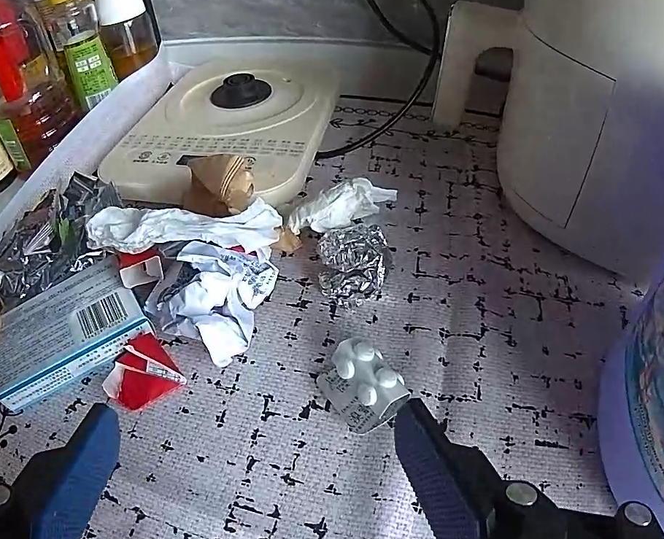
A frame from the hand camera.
<question>How far is the spot at (98, 88) away from the spot at (323, 325)?
(A) 63.2 cm (B) 33.1 cm</question>
<answer>B</answer>
<question>Which one is deeper in the image, the spot at (106, 66) or the spot at (296, 475)?
(A) the spot at (106, 66) (B) the spot at (296, 475)</question>
<answer>A</answer>
<question>Could you check which is nearer to the camera, the spot at (98, 88) or the spot at (214, 531)?
(A) the spot at (98, 88) (B) the spot at (214, 531)</question>
<answer>B</answer>
<question>The spot at (214, 531) from the spot at (106, 66), distance?
(A) 285.2 cm (B) 150.2 cm (C) 41.7 cm (D) 79.1 cm</question>
<answer>C</answer>
<question>What's the z-distance of the spot at (319, 130) from the camera?
(A) 34.7 cm (B) 64.8 cm</question>
<answer>A</answer>
<question>how much behind the spot at (323, 325) is the spot at (83, 138)
(A) 38.4 cm (B) 9.9 cm (C) 19.5 cm (D) 5.1 cm</question>
<answer>B</answer>
<question>Give an estimate of the distance between the spot at (319, 130) and the spot at (296, 475).
(A) 8.8 cm (B) 5.1 cm (C) 15.0 cm (D) 25.7 cm</question>
<answer>D</answer>
